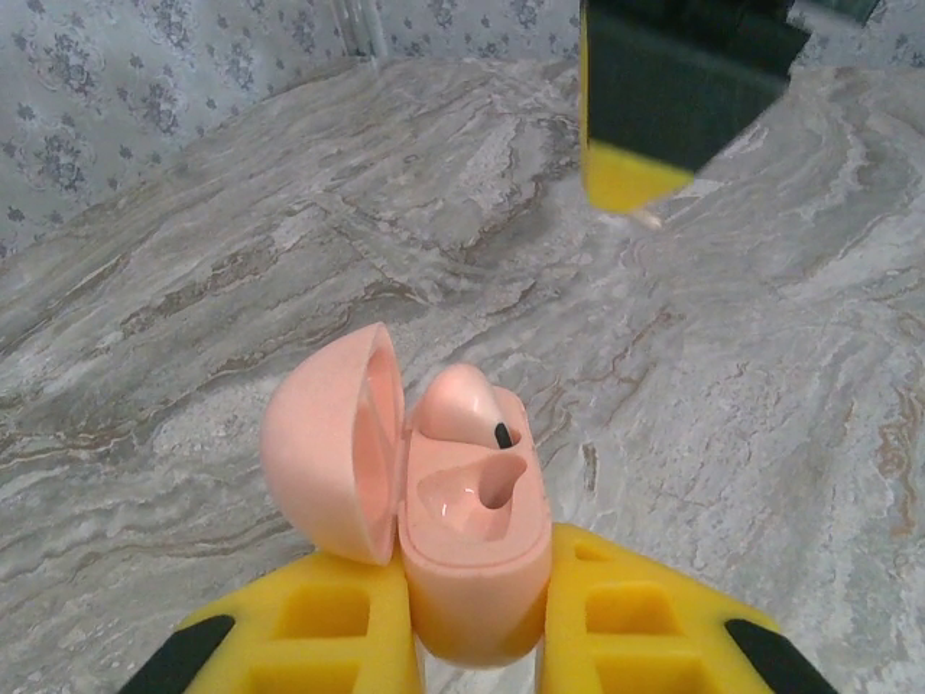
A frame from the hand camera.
> Please state where the earbud is relative to the camera as three numbers (x, y, z) in mm, using axes x right, y down, z forward.
(-2, 9, 89)
> Using the camera axes x right, y down, z forward, what are the x, y, z coordinates of the lid in mm?
(-17, 8, 71)
